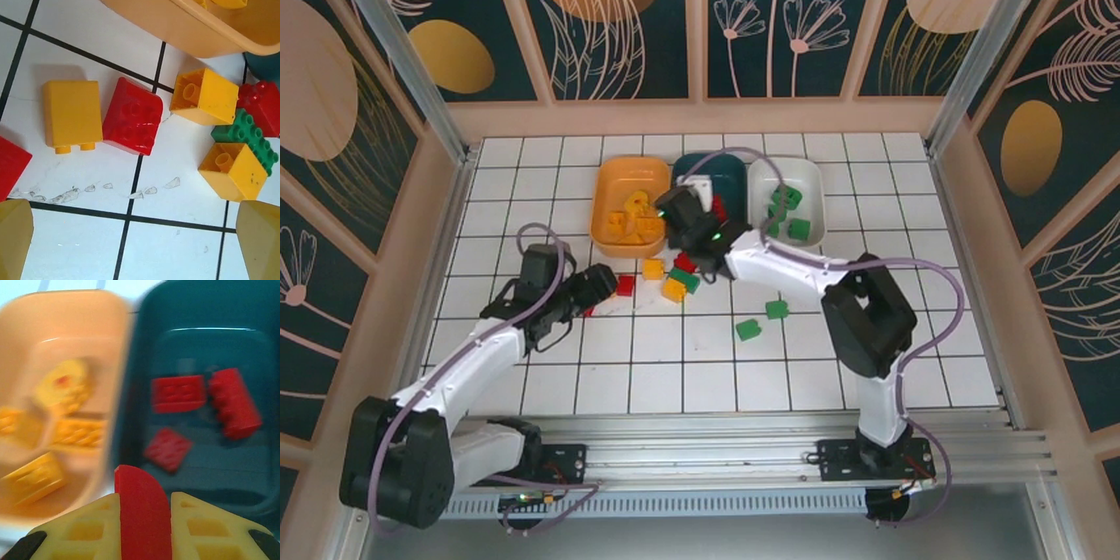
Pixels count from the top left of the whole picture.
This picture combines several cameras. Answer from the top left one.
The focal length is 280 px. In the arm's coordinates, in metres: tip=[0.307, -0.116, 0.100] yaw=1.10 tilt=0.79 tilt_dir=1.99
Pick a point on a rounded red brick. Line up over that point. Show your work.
Rounded red brick: pixel (132, 115)
Going straight down, the gripper lands at: (52, 183)
Gap right in the image ≈ 0.044 m
Gap up in the image ≈ 0.041 m
Image right, in the arm's axes = (cos(yaw), sin(yaw)) = (cos(1.10), sin(1.10)) = (0.454, 0.891)
Image up, in the arm's axes = (-sin(yaw), cos(yaw)) = (-0.891, 0.454)
Move = gap right × image right + gap up × image up = 0.044 × (0.454, 0.891) + 0.041 × (-0.891, 0.454) = (-0.017, 0.058) m
New position = tip + move = (0.307, -0.116) + (-0.017, 0.058) = (0.290, -0.058) m
Length of the move = √((-0.017)² + 0.058²) = 0.060 m
Lined up before moving (within 0.02 m)? 0.060 ≥ 0.02, so no
